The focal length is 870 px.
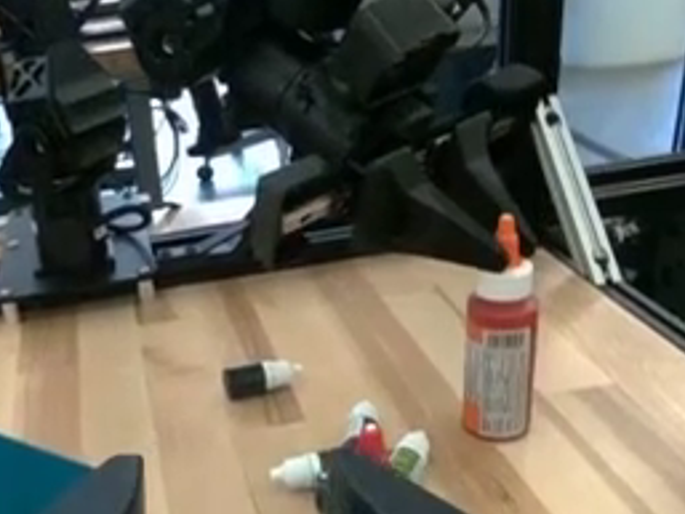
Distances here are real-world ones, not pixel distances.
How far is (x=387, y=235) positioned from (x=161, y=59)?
18.1 centimetres

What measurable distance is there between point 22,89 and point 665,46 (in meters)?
3.77

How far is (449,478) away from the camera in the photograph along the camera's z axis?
17.61 inches

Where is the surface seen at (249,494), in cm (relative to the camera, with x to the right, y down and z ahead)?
(-4.8, 12.2, 43.5)

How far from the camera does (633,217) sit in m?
0.77

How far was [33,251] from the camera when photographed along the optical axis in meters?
0.70

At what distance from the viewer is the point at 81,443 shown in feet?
1.57

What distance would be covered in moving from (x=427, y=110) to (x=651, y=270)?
386mm

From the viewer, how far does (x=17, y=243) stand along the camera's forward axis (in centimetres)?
71.4

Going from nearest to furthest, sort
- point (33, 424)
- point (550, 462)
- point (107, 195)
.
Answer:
point (550, 462)
point (33, 424)
point (107, 195)

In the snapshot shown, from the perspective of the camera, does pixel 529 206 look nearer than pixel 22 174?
No

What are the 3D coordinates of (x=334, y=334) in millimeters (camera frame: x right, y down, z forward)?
(-8, 53, 595)

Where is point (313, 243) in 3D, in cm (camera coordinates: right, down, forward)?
(-2.6, -1.0, 69.7)

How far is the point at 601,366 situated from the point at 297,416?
0.18 meters

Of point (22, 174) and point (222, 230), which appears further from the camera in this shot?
point (222, 230)

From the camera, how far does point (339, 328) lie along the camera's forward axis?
1.965ft

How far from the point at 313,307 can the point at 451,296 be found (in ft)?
0.32

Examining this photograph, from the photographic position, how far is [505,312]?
45.1 cm

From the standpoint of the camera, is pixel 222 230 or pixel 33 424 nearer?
pixel 33 424

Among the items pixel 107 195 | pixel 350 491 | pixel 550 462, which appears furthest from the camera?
pixel 107 195

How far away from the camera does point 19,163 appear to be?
2.037ft

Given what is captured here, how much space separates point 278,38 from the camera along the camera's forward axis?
508 millimetres

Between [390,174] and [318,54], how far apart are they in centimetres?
9.8
